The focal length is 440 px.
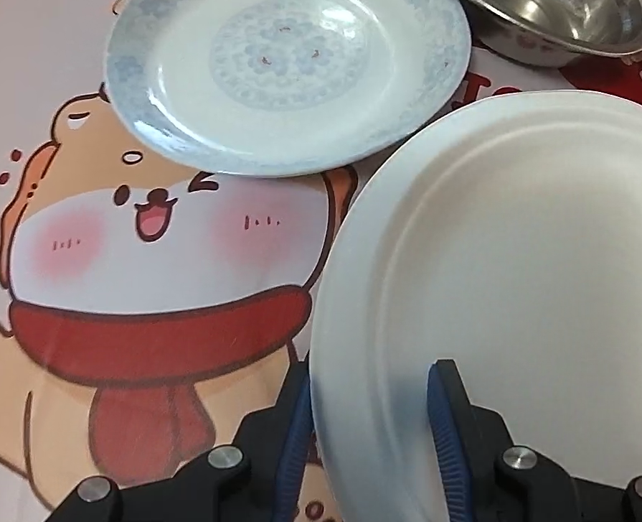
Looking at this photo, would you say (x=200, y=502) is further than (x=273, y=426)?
No

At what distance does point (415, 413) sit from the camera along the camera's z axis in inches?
4.91

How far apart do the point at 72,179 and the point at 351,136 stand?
14.1 centimetres

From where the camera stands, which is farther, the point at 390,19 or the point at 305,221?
the point at 390,19

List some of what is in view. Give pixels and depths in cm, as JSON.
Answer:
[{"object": "white paper plate", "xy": [576, 280], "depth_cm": 13.9}]

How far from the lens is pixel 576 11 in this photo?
0.722ft

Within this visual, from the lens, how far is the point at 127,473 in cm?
15.9

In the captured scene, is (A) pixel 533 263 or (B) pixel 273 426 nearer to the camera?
(B) pixel 273 426

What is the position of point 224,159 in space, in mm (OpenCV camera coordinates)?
(-39, -40, 172)

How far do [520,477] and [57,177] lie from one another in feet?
0.754

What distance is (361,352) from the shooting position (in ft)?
0.388

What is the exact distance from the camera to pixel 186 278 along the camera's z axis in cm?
18.3

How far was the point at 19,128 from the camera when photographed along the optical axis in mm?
205

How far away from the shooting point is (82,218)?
190 millimetres

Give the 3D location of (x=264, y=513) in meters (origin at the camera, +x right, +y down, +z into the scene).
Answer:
(-0.011, 0.044, 0.069)

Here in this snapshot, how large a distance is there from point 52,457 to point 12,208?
0.126m

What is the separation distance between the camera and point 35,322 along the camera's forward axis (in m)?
0.176

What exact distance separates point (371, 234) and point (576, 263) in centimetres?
7.8
